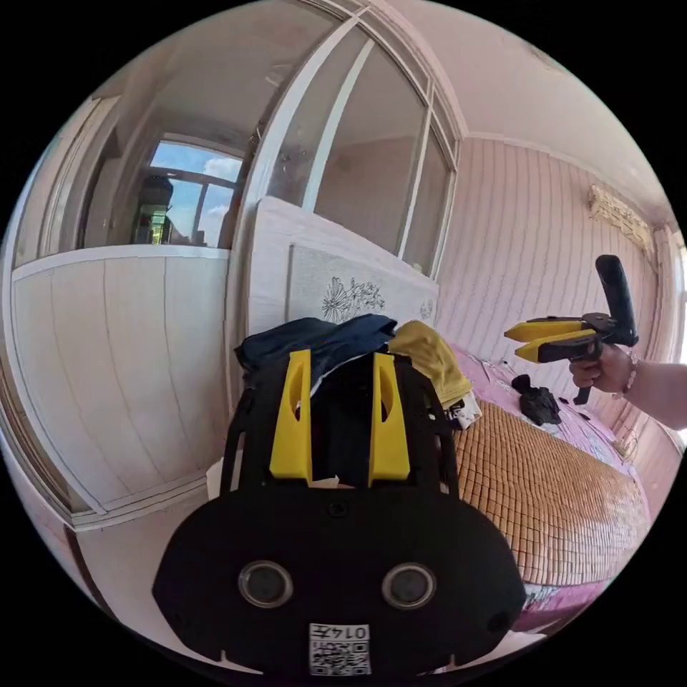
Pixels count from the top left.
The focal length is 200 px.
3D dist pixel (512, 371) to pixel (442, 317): 95 cm
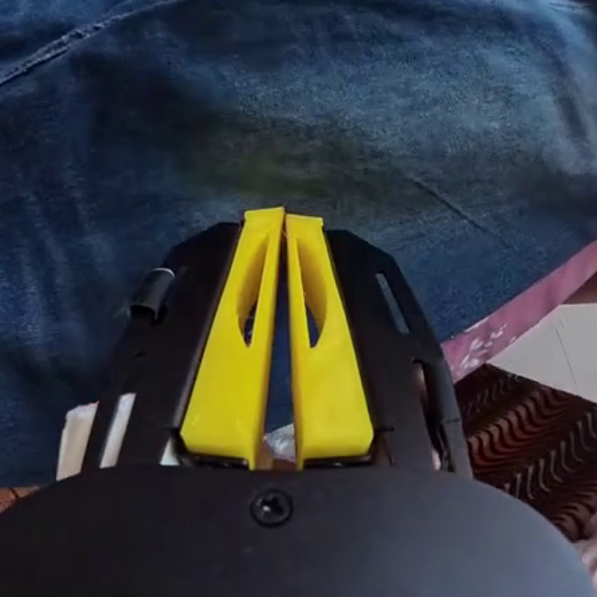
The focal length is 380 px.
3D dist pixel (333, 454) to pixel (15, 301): 18 cm
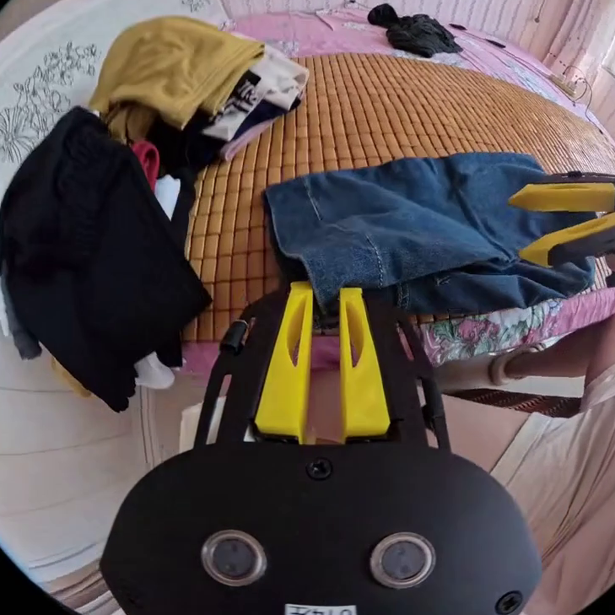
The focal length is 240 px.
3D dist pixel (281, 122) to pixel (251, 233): 28 cm
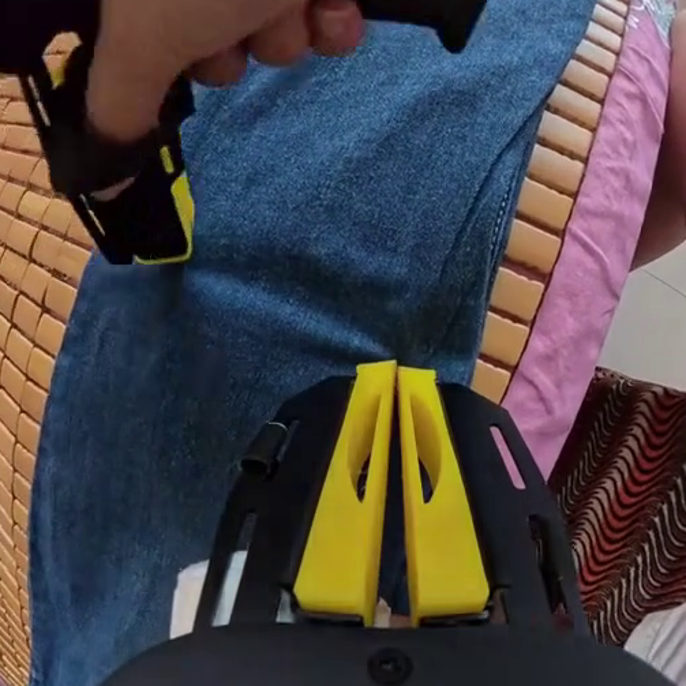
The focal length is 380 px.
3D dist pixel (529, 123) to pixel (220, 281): 18 cm
